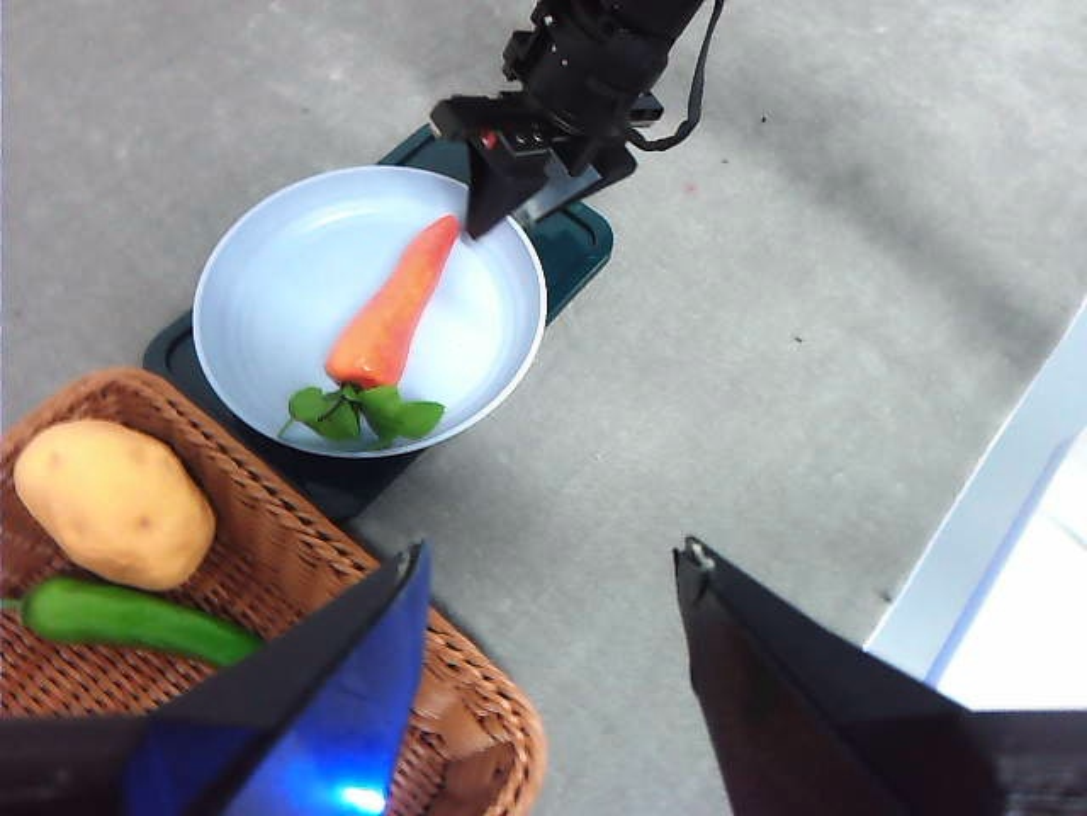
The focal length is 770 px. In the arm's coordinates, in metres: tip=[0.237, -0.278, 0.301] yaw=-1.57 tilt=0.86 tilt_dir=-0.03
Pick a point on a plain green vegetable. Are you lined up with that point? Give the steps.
Plain green vegetable: pixel (135, 617)
Going straight down, the gripper lands at: (541, 746)
Gap right in the picture ~ -0.185 m
Gap up in the picture ~ 0.056 m
Picture right, in the arm's axes = (cos(yaw), sin(yaw)) = (cos(-1.57), sin(-1.57)) = (0.001, -1.000)
Picture up, in the arm's axes = (-sin(yaw), cos(yaw)) = (1.000, 0.001)
Move = gap right * picture right + gap up * picture up = -0.185 * (0.001, -1.000) + 0.056 * (1.000, 0.001) = (0.056, 0.185) m
Target = tip + move = (0.237, -0.278) + (0.056, 0.185) = (0.293, -0.093) m
Length of the move = sqrt(0.056**2 + 0.185**2) = 0.193 m
Lined up (within 0.02 m)? 0.193 >= 0.02, so no
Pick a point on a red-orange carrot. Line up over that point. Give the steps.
Red-orange carrot: pixel (393, 308)
Going straight down, the gripper lands at: (541, 746)
Gap right in the picture ~ -0.085 m
Gap up in the picture ~ 0.230 m
Picture right, in the arm's axes = (cos(yaw), sin(yaw)) = (cos(-1.57), sin(-1.57)) = (0.001, -1.000)
Picture up, in the arm's axes = (-sin(yaw), cos(yaw)) = (1.000, 0.001)
Move = gap right * picture right + gap up * picture up = -0.085 * (0.001, -1.000) + 0.230 * (1.000, 0.001) = (0.230, 0.085) m
Target = tip + move = (0.237, -0.278) + (0.230, 0.085) = (0.467, -0.193) m
Length of the move = sqrt(0.230**2 + 0.085**2) = 0.245 m
Lined up to begin with (within 0.02 m)? 0.245 >= 0.02, so no
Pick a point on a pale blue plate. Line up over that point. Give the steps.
Pale blue plate: pixel (272, 274)
Going straight down, the gripper lands at: (541, 746)
Gap right in the picture ~ -0.167 m
Gap up in the picture ~ 0.274 m
Picture right, in the arm's axes = (cos(yaw), sin(yaw)) = (cos(-1.57), sin(-1.57)) = (0.001, -1.000)
Picture up, in the arm's axes = (-sin(yaw), cos(yaw)) = (1.000, 0.001)
Move = gap right * picture right + gap up * picture up = -0.167 * (0.001, -1.000) + 0.274 * (1.000, 0.001) = (0.274, 0.167) m
Target = tip + move = (0.237, -0.278) + (0.274, 0.167) = (0.511, -0.111) m
Length of the move = sqrt(0.274**2 + 0.167**2) = 0.321 m
Lined up to begin with (within 0.02 m)? 0.321 >= 0.02, so no
